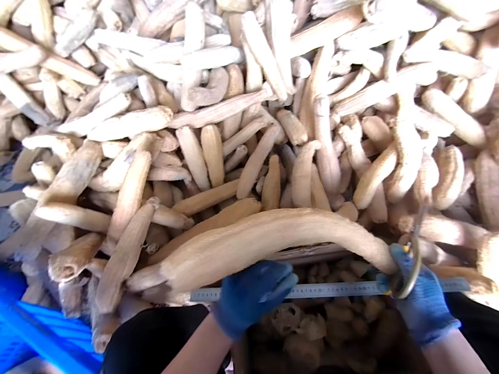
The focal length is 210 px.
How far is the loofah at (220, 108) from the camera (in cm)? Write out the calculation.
Edge pixels: (167, 126), (271, 95)
Actual size ≈ 41.7 cm
Size in the image = √((271 - 167)² + (126 - 95)²) = 109 px
Distance = focal length × actual size / size in the image = 210 × 41.7 / 109 = 80.3 cm
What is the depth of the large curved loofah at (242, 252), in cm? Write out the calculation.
Edge pixels: (125, 284), (393, 261)
Actual size ≈ 39.6 cm
Size in the image = √((393 - 125)² + (284 - 261)²) = 269 px
Distance = focal length × actual size / size in the image = 210 × 39.6 / 269 = 30.9 cm
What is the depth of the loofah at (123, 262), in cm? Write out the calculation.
Edge pixels: (152, 197), (99, 312)
Actual size ≈ 39.6 cm
Size in the image = √((152 - 99)² + (312 - 197)²) = 127 px
Distance = focal length × actual size / size in the image = 210 × 39.6 / 127 = 65.5 cm
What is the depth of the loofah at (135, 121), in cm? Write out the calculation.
Edge pixels: (87, 135), (173, 114)
Actual size ≈ 32.4 cm
Size in the image = √((173 - 87)² + (135 - 114)²) = 89 px
Distance = focal length × actual size / size in the image = 210 × 32.4 / 89 = 76.4 cm
